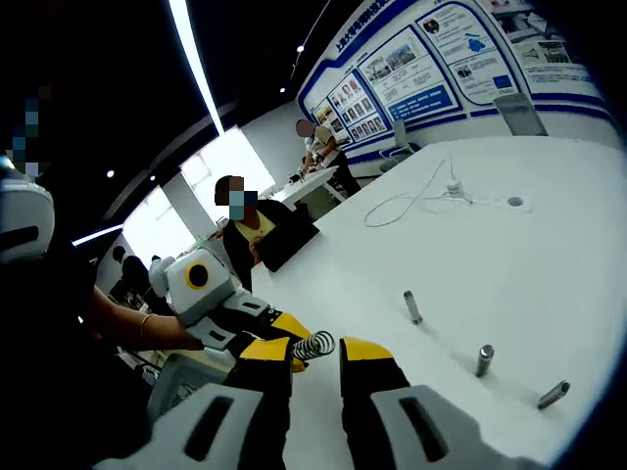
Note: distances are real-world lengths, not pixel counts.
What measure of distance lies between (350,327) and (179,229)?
205.97 inches

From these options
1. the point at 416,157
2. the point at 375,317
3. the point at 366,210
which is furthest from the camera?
the point at 416,157

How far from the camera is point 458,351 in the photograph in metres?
0.175

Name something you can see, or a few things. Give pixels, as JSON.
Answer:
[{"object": "spring", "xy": [554, 395]}]

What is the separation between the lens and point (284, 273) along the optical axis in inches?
24.48

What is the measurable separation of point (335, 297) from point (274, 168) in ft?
15.752

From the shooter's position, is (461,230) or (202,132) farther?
(202,132)

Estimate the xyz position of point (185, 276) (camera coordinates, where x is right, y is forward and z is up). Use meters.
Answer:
(-0.130, 0.172, -0.034)

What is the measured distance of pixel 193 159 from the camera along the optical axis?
13.147 feet

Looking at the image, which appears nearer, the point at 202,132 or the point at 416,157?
the point at 416,157

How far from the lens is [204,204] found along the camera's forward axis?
434.4 cm

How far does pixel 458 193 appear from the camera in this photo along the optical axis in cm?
40.5

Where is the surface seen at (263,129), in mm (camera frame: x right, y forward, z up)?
(-1322, 4367, 2747)

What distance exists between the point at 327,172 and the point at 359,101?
5.305 feet

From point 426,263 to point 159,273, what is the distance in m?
0.396

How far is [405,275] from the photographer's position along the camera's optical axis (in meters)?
0.339

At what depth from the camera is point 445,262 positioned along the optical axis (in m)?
0.301

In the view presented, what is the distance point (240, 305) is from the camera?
20.1 centimetres
